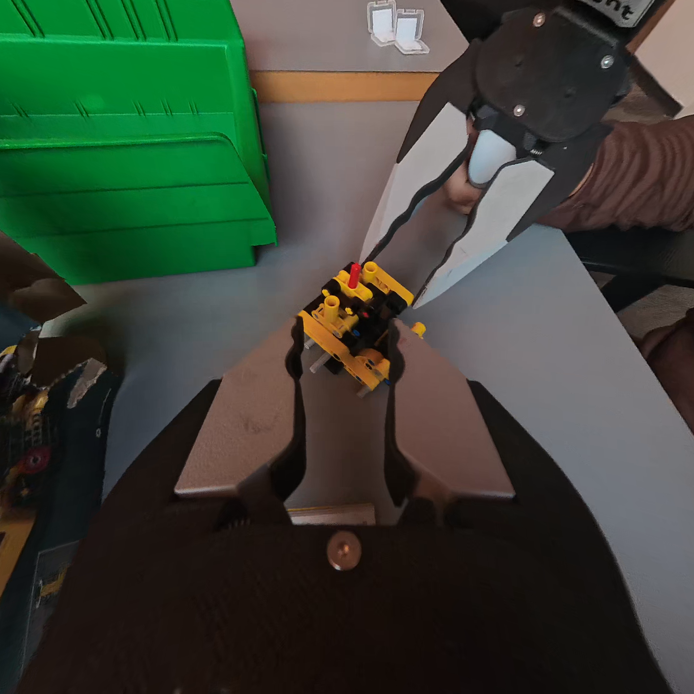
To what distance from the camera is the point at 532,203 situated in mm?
162

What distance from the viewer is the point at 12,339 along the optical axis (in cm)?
10.2

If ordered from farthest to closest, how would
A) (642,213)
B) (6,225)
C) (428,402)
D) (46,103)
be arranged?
(642,213) → (46,103) → (6,225) → (428,402)

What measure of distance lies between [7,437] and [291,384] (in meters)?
0.109

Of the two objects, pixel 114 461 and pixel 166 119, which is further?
pixel 166 119

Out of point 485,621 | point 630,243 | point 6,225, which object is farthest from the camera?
point 630,243

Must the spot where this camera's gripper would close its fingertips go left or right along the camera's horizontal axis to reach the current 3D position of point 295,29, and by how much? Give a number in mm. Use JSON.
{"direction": "left", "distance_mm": 55}

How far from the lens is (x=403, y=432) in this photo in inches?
2.98

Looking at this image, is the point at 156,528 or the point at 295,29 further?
the point at 295,29

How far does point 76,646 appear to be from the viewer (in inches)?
1.68

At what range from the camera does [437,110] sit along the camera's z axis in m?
0.166

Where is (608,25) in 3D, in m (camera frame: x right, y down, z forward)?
(0.127, -0.157, 0.142)

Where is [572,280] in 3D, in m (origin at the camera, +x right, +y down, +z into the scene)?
(0.194, -0.057, 0.250)

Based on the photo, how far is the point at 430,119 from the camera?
0.168 metres

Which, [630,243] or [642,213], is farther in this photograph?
[630,243]

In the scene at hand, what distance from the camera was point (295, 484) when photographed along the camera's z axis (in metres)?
0.077

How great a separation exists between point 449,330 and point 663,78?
3109 mm

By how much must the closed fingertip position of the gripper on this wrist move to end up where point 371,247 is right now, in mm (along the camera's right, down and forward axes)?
(16, -48, 34)

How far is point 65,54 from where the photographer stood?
0.227 m

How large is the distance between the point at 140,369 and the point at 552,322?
29.8 centimetres

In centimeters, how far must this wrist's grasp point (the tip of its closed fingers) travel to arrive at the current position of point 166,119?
28.5

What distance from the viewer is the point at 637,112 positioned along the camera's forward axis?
6.167 feet

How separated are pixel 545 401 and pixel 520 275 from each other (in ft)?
0.353

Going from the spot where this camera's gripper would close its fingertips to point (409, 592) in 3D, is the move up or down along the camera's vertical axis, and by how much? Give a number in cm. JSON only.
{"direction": "down", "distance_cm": 5.3}

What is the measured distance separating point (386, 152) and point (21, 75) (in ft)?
0.999

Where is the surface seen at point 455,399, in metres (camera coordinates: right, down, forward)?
(0.032, 0.016, 0.086)

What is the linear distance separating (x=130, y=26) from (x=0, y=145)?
0.209 m
